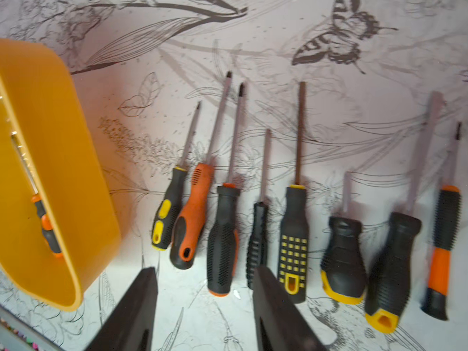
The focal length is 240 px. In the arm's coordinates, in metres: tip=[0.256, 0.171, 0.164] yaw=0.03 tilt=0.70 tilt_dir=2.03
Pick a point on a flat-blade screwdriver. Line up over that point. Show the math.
Flat-blade screwdriver: at (222, 240)
Where the gripper would land: (253, 228)
Gap right in the picture ≈ -0.028 m
Gap up in the picture ≈ -0.009 m
Picture right, in the arm's axes = (cos(yaw), sin(yaw)) = (cos(0.03), sin(0.03)) = (1.000, 0.030)
Picture up, in the arm's axes = (-sin(yaw), cos(yaw)) = (-0.030, 1.000)
Move = gap right × picture right + gap up × picture up = -0.028 × (1.000, 0.030) + (-0.009) × (-0.030, 1.000) = (-0.028, -0.010) m
New position = tip + move = (0.256, 0.171) + (-0.028, -0.010) = (0.228, 0.161) m
Length of the move = √((-0.028)² + (-0.010)²) = 0.030 m
Lined up before moving (within 0.02 m)? 0.030 ≥ 0.02, so no
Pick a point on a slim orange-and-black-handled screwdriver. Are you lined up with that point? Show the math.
Slim orange-and-black-handled screwdriver: at (448, 208)
Where the gripper would land: (253, 228)
Gap right in the picture ≈ 0.151 m
Gap up in the picture ≈ 0.022 m
Picture right, in the arm's axes = (cos(yaw), sin(yaw)) = (cos(0.03), sin(0.03)) = (1.000, 0.030)
Picture up, in the arm's axes = (-sin(yaw), cos(yaw)) = (-0.030, 1.000)
Move = gap right × picture right + gap up × picture up = 0.151 × (1.000, 0.030) + 0.022 × (-0.030, 1.000) = (0.150, 0.027) m
New position = tip + move = (0.256, 0.171) + (0.150, 0.027) = (0.406, 0.198) m
Length of the move = √(0.150² + 0.027²) = 0.152 m
Lined up (within 0.02 m)? 0.152 ≥ 0.02, so no
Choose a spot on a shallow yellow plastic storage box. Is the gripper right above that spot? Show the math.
Shallow yellow plastic storage box: at (12, 76)
Where the gripper would land: (253, 228)
Gap right in the picture ≈ -0.152 m
Gap up in the picture ≈ 0.110 m
Picture right, in the arm's axes = (cos(yaw), sin(yaw)) = (cos(0.03), sin(0.03)) = (1.000, 0.030)
Picture up, in the arm's axes = (-sin(yaw), cos(yaw)) = (-0.030, 1.000)
Move = gap right × picture right + gap up × picture up = -0.152 × (1.000, 0.030) + 0.110 × (-0.030, 1.000) = (-0.155, 0.105) m
New position = tip + move = (0.256, 0.171) + (-0.155, 0.105) = (0.101, 0.276) m
Length of the move = √((-0.155)² + 0.105²) = 0.187 m
Lined up (within 0.02 m)? 0.187 ≥ 0.02, so no
